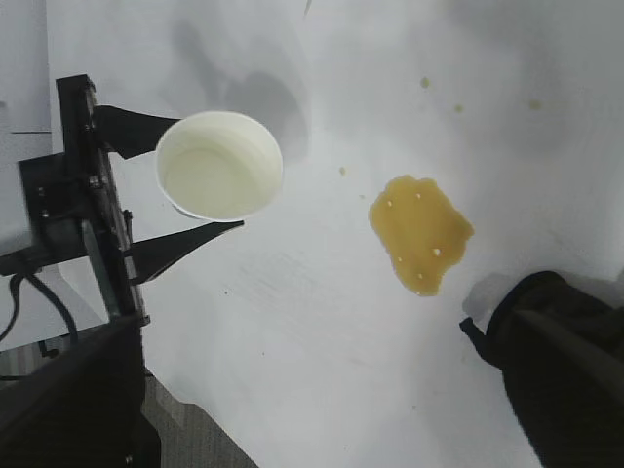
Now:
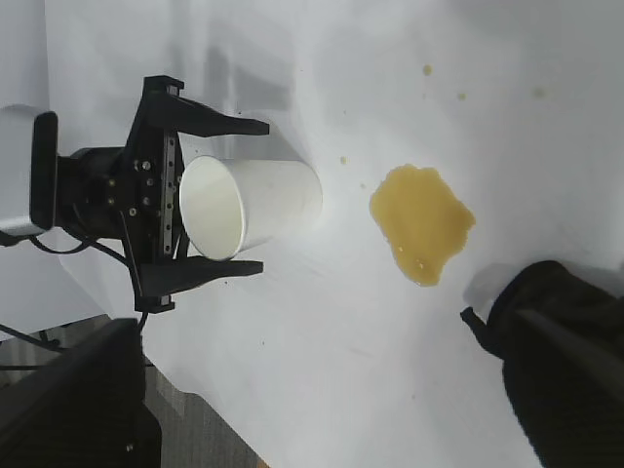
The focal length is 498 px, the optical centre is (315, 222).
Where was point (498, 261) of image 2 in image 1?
[497, 272]
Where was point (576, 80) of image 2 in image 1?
[572, 92]
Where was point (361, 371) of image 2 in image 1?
[360, 382]
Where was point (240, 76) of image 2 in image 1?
[239, 88]
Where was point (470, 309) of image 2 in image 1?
[469, 320]
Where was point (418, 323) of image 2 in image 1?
[418, 333]
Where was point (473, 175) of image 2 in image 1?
[471, 186]
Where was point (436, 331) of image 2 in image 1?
[435, 342]
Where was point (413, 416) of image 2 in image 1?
[413, 427]
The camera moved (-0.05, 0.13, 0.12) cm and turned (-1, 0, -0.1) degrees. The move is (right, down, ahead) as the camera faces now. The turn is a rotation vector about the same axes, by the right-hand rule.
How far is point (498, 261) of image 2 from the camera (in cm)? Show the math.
Same point in image 1: (497, 272)
Lens distortion: small
With the camera's turn undone = (497, 272) rotated by (1, 0, 0.1) degrees = (497, 264)
Disparity in y = 264 − 261 = 3 px, too small to triangulate
Depth ≈ 27.2 cm
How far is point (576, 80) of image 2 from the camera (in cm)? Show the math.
Same point in image 1: (572, 92)
Lens distortion: small
With the camera's turn undone = (572, 92) rotated by (1, 0, 0.1) degrees = (573, 83)
Disparity in x = 573 − 576 = -3 px, too small to triangulate
Depth ≈ 23.4 cm
